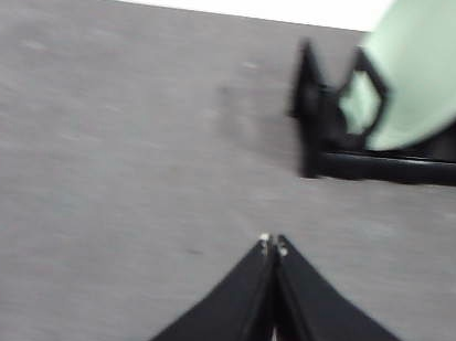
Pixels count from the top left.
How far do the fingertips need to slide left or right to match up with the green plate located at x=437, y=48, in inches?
That's 5.6 in to the right.
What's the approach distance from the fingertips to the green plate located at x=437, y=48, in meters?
The green plate located at x=437, y=48: 0.325 m.
